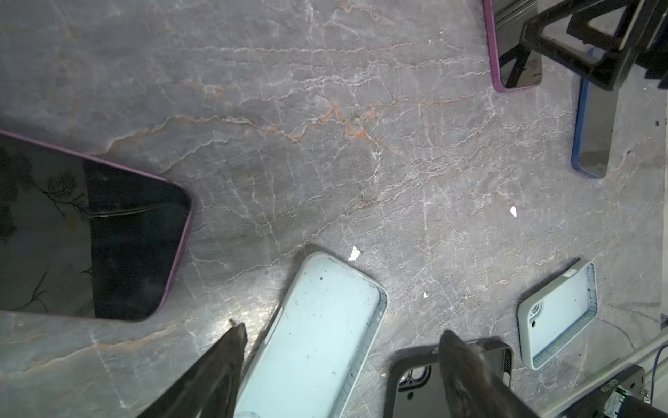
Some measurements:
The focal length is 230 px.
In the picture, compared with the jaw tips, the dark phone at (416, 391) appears lower.
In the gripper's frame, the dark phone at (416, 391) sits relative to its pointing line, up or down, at 134 millimetres down.
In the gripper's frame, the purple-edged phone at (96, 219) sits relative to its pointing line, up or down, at 31 millimetres up.
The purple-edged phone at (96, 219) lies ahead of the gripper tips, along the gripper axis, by 39 millimetres.
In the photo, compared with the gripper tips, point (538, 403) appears lower.
